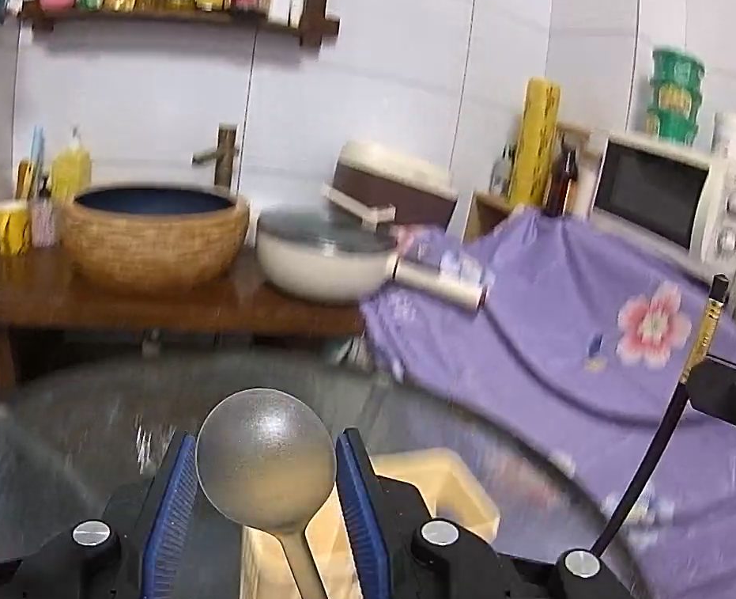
Prompt: Identify the one closer to the camera: the grey metal spoon @ x=266, y=468 or the spot at x=523, y=33.
Response: the grey metal spoon @ x=266, y=468

Prompt: distance from camera to the spot at x=260, y=105? (Unit: cm)
Response: about 112.2 cm

Prompt: Could you work out the distance between the grey metal spoon @ x=266, y=468 and the spot at x=119, y=463? (Unit: cm)
Response: about 41.1 cm

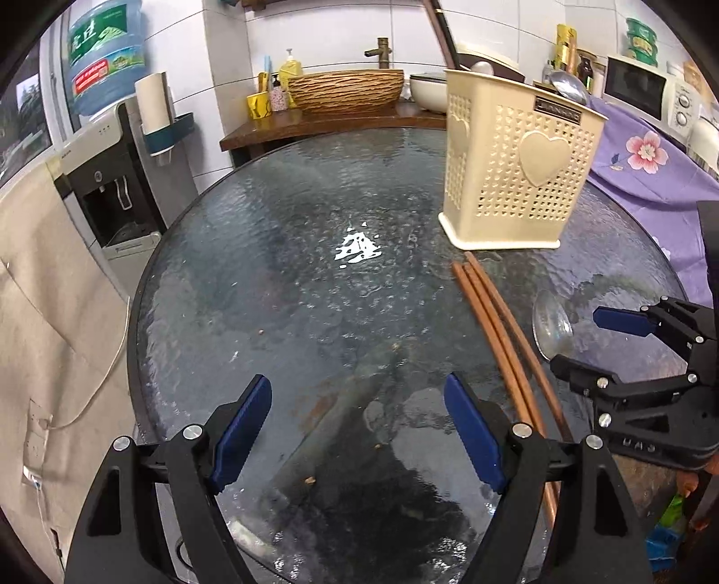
Prompt: Identify the one closer to the camera: the chopsticks @ x=494, y=324 or the woven basin @ x=346, y=90.
Response: the chopsticks

Prompt: distance from camera to the spot at x=236, y=360? (Unit: cm)
Response: about 17.6 cm

Prompt: Could you work out the distance between the holder @ x=516, y=165 and the chopsticks @ x=494, y=324? (Unit: cm)
Response: about 12.4 cm

